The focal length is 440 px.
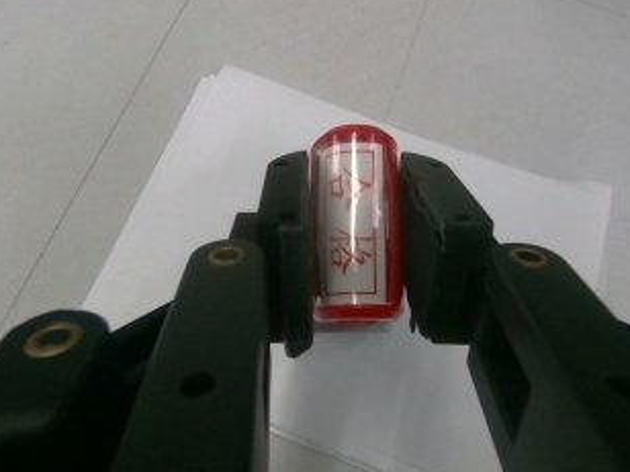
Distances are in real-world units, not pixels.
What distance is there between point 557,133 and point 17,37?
20.9 cm

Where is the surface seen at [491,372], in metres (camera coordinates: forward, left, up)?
(0.077, -0.031, -0.024)

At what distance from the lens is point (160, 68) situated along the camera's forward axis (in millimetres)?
166

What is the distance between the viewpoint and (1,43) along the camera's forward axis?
16.5 cm

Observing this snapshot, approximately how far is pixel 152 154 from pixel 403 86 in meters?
0.097

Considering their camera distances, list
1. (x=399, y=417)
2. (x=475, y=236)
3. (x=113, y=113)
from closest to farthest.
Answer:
(x=475, y=236) < (x=399, y=417) < (x=113, y=113)

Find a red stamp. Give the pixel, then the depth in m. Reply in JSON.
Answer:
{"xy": [356, 227], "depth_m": 0.102}

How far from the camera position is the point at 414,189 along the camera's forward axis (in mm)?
99

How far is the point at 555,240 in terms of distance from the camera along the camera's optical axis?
154mm

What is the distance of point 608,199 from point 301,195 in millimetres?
130

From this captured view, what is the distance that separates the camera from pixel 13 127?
156mm

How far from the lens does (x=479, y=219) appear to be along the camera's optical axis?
8.2 cm

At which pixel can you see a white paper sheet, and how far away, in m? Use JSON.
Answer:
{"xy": [522, 223], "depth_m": 0.155}

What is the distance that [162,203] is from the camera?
15.0cm

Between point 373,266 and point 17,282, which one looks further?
point 17,282

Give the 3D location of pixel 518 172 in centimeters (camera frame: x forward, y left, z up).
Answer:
(16.2, -7.5, 2.3)

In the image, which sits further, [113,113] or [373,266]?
[113,113]

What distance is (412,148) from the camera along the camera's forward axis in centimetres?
16.2

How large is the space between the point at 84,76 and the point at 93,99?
1.0cm
